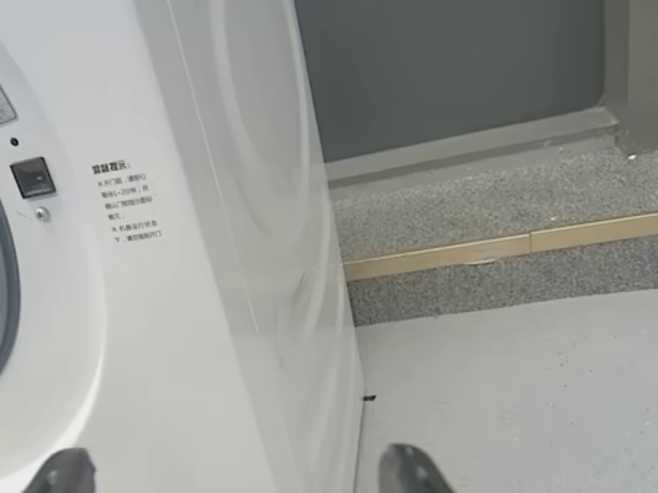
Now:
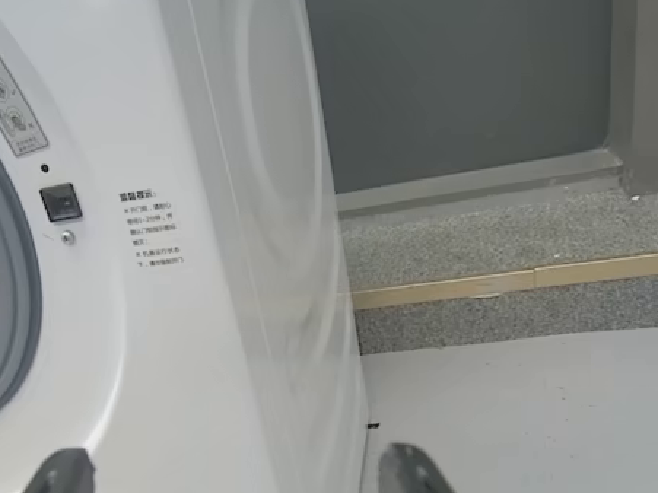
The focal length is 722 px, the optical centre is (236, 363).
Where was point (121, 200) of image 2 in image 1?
[95, 173]
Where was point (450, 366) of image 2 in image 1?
[446, 335]
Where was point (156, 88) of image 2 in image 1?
[125, 52]
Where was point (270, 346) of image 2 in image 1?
[257, 320]
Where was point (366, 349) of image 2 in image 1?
[361, 320]
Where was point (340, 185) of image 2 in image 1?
[329, 154]
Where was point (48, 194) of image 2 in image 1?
[19, 169]
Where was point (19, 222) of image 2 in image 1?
out of view
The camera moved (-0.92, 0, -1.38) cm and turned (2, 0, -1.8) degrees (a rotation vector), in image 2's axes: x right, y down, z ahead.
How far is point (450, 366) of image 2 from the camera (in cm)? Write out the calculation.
Same point in image 1: (446, 335)
Lens distortion: small
Without the rotation = (446, 335) rotated by (-2, 0, 1.8) degrees = (446, 367)
Parallax in x = 446 − 450 = -4 px, too small to triangulate
Depth by eye ≈ 105.3 cm
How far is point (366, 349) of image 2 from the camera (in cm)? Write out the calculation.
Same point in image 1: (361, 320)
Lens distortion: small
Without the rotation = (361, 320) rotated by (-2, 0, 1.8) degrees = (362, 349)
Parallax in x = 362 − 366 = -4 px, too small to triangulate
Depth by eye ≈ 112.2 cm
